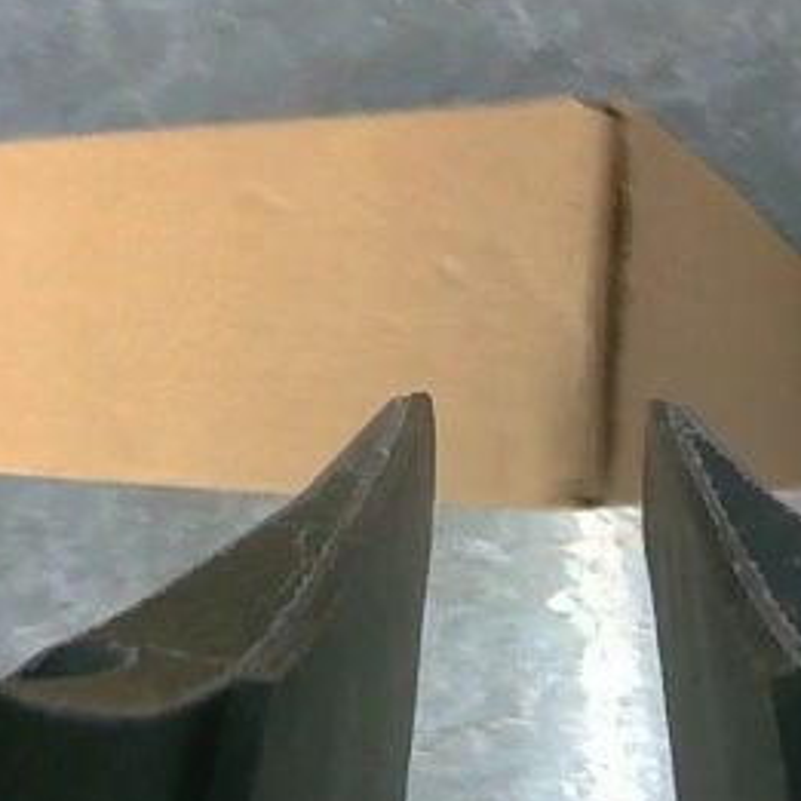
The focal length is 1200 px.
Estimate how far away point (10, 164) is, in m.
0.22
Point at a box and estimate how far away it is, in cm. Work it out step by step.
Pixel: (139, 308)
Edges: (199, 130), (199, 486)
Apparent size = 486 − 130 = 356 px
True size ≈ 6.0 cm
Distance = focal length × true size ÷ apparent size = 1200 × 6.0 ÷ 356 = 20.2 cm
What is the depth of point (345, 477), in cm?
11.5
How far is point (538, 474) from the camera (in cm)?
17.3
